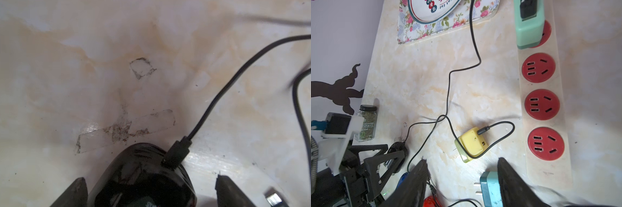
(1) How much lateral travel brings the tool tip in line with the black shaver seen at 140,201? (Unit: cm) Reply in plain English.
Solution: The left/right gap between the gripper fingers and the black shaver seen at 140,201 measures 0.4 cm left.
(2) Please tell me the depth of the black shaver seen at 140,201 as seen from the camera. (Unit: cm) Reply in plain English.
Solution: The depth of the black shaver seen at 140,201 is 9.1 cm.
